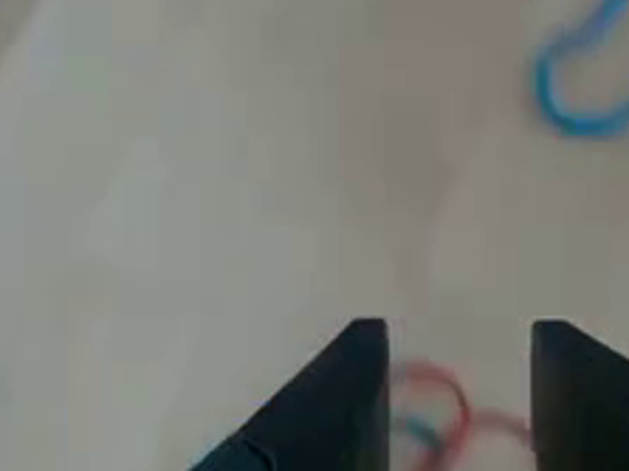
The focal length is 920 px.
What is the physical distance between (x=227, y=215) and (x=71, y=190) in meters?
0.045

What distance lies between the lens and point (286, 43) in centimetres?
27.3

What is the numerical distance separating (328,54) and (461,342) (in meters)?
0.094

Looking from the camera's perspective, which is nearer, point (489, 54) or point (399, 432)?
point (399, 432)

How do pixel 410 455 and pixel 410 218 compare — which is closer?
pixel 410 455

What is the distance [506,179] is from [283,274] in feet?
0.222

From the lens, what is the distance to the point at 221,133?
0.263m

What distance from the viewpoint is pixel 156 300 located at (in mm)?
246

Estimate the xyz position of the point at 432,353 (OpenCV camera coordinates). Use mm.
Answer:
(31, 31, 238)

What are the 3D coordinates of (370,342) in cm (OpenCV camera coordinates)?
(0.6, 1.2, 10.1)

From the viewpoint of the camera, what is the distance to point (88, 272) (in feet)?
0.820

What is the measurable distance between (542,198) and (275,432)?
0.191 m

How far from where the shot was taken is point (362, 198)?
254 mm

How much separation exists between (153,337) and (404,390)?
6.7cm

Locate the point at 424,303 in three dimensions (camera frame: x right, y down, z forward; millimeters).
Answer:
(29, 18, 243)

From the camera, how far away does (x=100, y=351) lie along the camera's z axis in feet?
0.794

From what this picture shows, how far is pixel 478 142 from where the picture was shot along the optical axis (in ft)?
0.848

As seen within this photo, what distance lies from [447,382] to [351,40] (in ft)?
0.345

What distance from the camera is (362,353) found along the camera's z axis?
0.094m

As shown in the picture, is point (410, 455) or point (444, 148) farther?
point (444, 148)

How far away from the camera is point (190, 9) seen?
0.278 m
